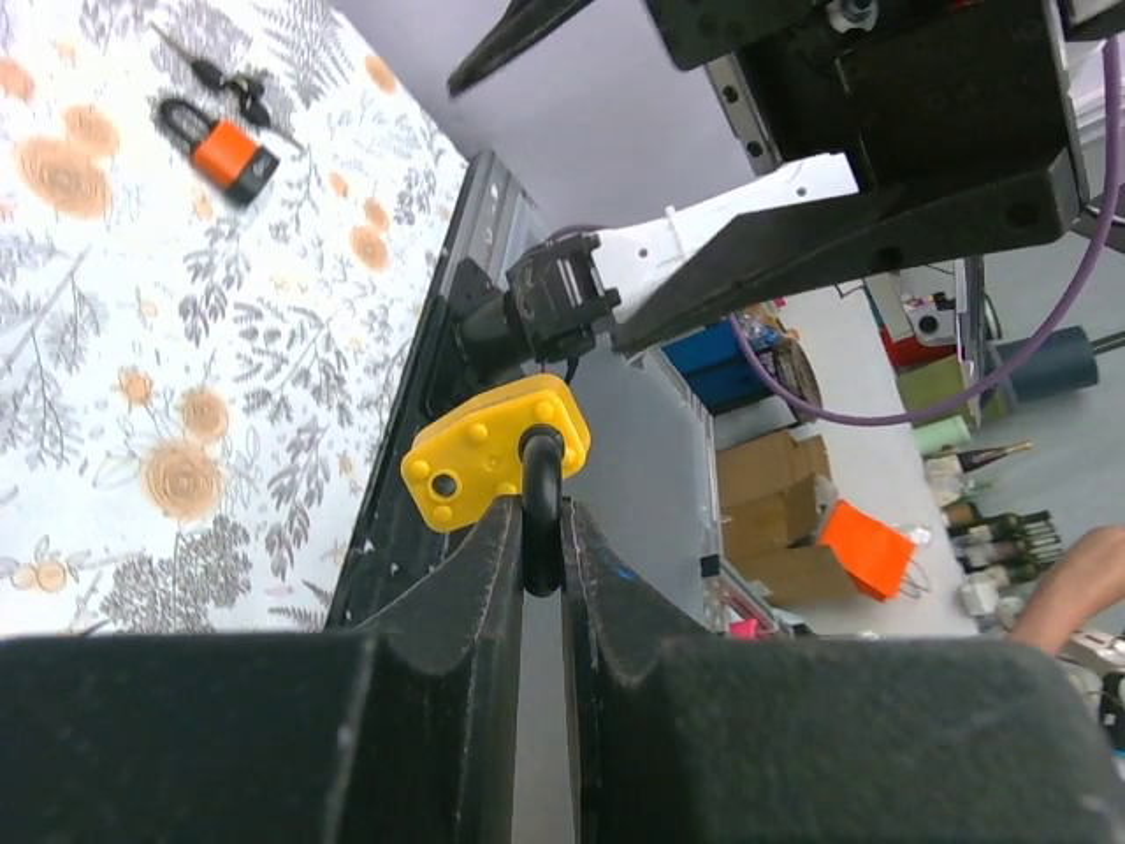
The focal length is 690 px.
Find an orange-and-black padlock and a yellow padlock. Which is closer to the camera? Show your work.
Orange-and-black padlock: at (224, 153), depth ≈ 43.1 cm
Yellow padlock: at (463, 458), depth ≈ 16.9 cm
Comparison: 16.9 < 43.1
Closer: yellow padlock
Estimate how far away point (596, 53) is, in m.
0.688
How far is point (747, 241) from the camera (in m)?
0.217
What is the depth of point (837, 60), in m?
0.190
